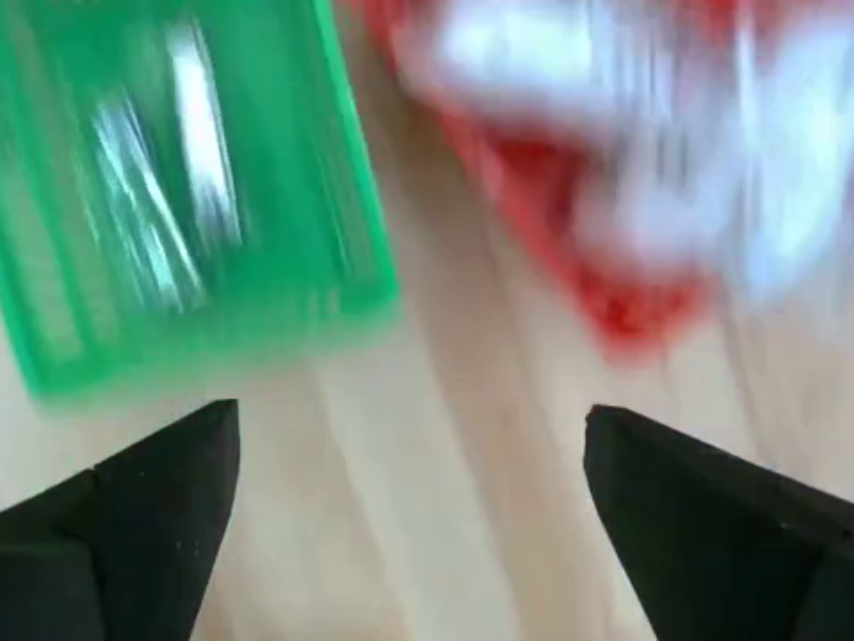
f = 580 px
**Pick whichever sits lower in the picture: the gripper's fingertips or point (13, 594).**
Point (13, 594)

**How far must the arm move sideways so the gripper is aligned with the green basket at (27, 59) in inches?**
Left: 5 in

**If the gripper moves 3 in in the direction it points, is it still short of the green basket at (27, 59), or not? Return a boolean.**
True

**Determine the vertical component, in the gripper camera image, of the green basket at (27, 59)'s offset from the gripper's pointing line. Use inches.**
Up: 3 in

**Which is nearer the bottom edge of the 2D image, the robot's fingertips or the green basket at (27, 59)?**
The robot's fingertips

